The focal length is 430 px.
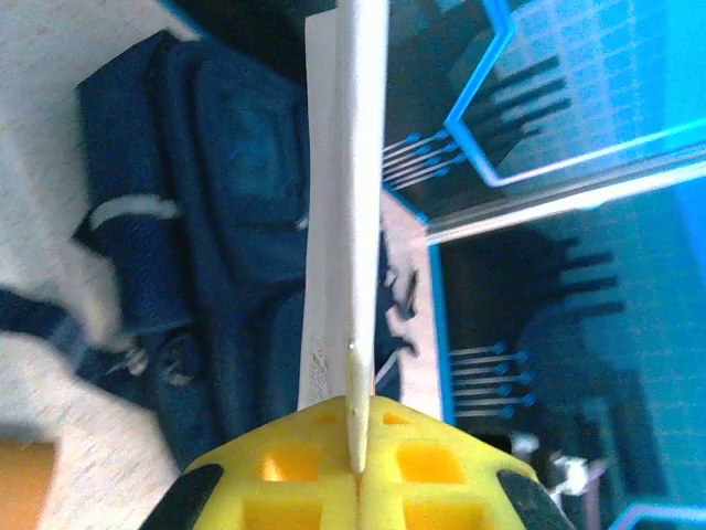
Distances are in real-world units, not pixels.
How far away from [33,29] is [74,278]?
0.174 m

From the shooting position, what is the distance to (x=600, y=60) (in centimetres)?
51.4

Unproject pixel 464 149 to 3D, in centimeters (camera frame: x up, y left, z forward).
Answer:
(18.2, -17.7, 67.9)

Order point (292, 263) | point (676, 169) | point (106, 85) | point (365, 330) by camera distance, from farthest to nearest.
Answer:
point (676, 169) → point (292, 263) → point (106, 85) → point (365, 330)

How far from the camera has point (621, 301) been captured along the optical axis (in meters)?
0.699

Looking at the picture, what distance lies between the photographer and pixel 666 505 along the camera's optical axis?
59.6cm

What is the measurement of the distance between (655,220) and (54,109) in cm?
81.7

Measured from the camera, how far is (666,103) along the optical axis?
1.922 feet

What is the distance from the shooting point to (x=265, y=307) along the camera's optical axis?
315 millimetres

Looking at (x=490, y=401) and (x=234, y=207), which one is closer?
(x=234, y=207)

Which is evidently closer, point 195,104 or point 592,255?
point 195,104

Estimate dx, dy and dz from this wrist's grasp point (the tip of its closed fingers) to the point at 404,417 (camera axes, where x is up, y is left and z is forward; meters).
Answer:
(0.006, -0.008, -0.014)

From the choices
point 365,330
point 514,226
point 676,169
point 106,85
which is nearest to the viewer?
point 365,330

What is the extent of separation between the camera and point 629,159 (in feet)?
2.313

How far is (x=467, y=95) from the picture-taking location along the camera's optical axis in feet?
1.860

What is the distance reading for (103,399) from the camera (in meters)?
0.279

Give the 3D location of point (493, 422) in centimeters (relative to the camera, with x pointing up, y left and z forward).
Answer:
(-27.8, -24.8, 75.4)

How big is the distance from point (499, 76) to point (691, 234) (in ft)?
1.373

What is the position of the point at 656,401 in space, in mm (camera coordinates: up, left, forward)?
(-205, -454, 635)

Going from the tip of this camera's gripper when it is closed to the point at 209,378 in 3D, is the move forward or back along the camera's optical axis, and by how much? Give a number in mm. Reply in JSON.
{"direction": "forward", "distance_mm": 193}

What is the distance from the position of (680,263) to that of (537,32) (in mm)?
444

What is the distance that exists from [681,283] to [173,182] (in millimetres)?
737

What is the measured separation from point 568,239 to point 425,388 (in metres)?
0.376

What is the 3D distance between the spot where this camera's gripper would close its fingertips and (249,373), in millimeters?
218

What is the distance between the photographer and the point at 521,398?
742 millimetres

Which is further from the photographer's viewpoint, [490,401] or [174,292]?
[490,401]

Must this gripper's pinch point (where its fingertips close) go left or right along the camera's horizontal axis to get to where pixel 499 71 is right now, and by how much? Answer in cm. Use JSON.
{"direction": "right", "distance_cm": 18.0}
